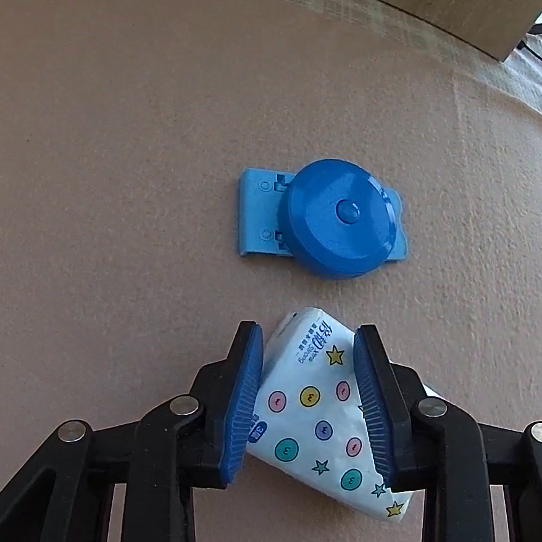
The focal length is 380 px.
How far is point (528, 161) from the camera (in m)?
0.243
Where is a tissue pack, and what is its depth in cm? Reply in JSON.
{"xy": [323, 405], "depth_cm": 11.1}
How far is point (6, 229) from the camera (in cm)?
11.9
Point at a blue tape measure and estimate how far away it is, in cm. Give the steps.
Position in the image: (337, 224)
Edges: (238, 219), (400, 219)
Span in the image = 400 - 238 = 162 px
Physical span: about 6.8 cm
Distance from the camera = focal length * physical span / span in the image = 380 * 6.8 / 162 = 16.0 cm
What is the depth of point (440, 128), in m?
0.218
